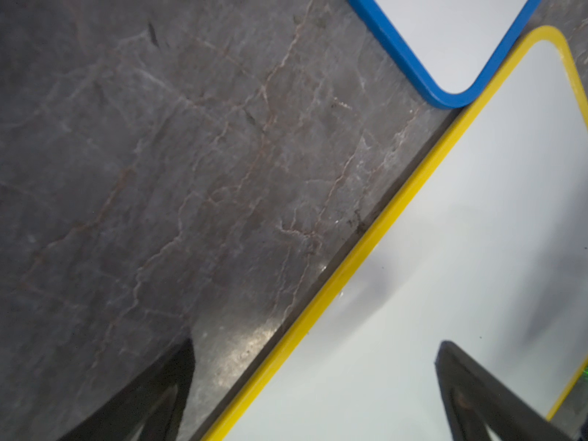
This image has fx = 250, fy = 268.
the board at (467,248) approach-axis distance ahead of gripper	44 mm
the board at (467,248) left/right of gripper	Right
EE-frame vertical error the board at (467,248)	Up: 18 mm
